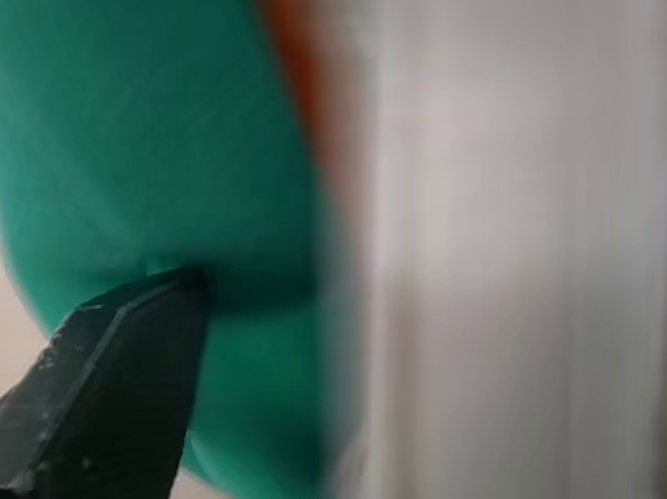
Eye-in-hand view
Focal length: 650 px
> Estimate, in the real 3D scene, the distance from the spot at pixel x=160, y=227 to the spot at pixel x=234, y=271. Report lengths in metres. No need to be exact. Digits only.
0.01
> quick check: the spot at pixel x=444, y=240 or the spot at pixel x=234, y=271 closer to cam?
spot at pixel x=444, y=240
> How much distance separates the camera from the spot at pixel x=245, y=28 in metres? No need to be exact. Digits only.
0.07
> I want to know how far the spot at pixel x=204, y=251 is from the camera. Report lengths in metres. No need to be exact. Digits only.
0.09
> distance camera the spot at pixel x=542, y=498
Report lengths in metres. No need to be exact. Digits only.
0.06
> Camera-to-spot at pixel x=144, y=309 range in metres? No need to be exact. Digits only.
0.08
